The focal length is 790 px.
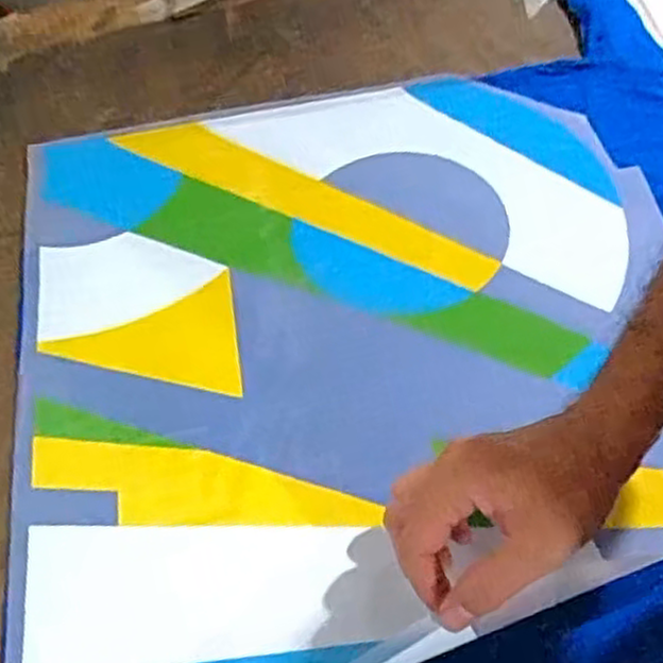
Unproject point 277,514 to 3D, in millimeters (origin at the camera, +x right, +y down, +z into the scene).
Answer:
(-32, 114, 481)

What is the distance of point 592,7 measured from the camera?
0.740 m

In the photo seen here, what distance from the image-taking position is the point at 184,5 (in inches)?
32.63

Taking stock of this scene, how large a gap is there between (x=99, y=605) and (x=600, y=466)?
0.296 metres

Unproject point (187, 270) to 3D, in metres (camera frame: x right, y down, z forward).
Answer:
(-0.104, -0.041, 0.610)

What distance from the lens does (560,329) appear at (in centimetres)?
53.5

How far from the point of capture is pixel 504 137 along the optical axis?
26.17 inches

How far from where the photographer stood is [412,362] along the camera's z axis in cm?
53.7

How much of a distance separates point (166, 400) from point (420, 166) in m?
0.274

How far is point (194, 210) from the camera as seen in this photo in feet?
2.130

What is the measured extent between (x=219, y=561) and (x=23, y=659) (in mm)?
119

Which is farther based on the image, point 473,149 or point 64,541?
point 473,149

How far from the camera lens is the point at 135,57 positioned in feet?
2.501

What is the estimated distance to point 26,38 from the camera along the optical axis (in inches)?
31.60

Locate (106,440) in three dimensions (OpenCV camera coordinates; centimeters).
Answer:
(-14.5, 7.4, 52.9)

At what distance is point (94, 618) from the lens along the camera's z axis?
45.3 centimetres

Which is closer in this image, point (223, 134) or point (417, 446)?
point (417, 446)

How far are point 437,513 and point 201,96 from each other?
492 millimetres

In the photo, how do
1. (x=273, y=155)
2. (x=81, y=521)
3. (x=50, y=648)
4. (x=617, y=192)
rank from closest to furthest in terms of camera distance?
(x=50, y=648), (x=81, y=521), (x=617, y=192), (x=273, y=155)

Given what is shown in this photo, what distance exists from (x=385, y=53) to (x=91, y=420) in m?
0.426

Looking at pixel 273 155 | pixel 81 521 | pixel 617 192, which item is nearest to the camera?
pixel 81 521

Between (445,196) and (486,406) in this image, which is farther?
(445,196)

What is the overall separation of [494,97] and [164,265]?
30.6cm
